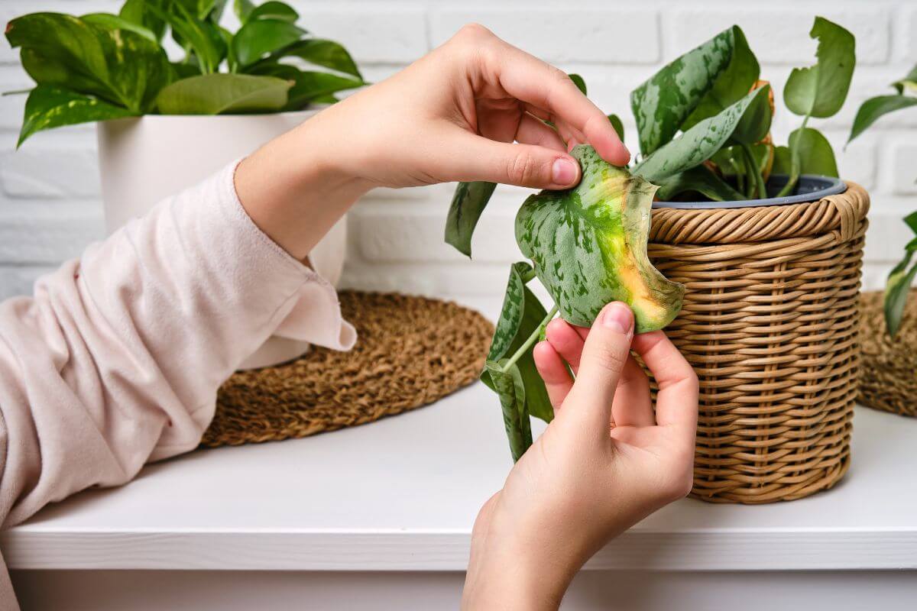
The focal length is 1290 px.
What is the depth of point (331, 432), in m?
0.782
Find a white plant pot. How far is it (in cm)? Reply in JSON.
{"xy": [189, 162], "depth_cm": 84.3}
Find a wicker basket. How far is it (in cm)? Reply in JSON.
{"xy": [767, 340], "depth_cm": 62.8}
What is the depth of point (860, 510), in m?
0.660
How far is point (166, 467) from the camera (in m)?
0.738
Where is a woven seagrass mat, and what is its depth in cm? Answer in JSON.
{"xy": [358, 376], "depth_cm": 85.6}
